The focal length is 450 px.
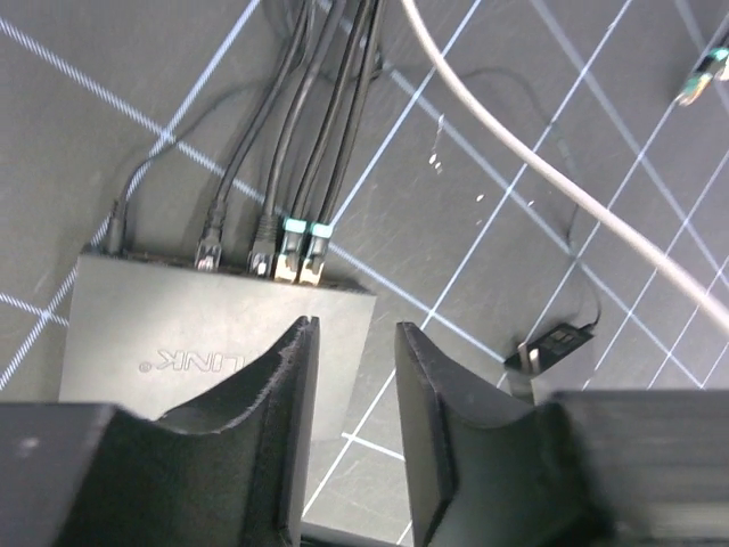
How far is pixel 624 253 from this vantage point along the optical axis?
1.353 feet

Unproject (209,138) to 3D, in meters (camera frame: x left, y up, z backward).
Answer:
(0.083, 0.073, -0.235)

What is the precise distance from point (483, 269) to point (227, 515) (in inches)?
11.95

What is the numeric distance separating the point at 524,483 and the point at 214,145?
0.766 ft

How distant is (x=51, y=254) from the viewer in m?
0.217

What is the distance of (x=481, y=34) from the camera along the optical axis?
0.955 ft

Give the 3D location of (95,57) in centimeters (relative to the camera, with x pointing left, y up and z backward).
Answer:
(12.6, 10.2, -20.6)

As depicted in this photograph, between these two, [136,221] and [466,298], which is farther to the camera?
[466,298]

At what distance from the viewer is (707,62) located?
0.389 meters

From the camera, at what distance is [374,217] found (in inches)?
11.39

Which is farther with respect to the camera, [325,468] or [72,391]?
[325,468]

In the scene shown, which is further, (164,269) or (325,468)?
(325,468)

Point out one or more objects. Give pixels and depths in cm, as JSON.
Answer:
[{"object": "ports", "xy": [245, 266], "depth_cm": 25.9}, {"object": "small black adapter", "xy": [555, 343], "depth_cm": 38.1}, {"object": "switch", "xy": [195, 331], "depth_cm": 23.3}]

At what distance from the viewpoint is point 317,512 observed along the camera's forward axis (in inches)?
12.92

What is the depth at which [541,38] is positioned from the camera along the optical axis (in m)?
0.313

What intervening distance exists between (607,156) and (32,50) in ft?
1.284

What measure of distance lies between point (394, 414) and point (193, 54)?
0.268 meters

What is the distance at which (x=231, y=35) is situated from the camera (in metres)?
0.228
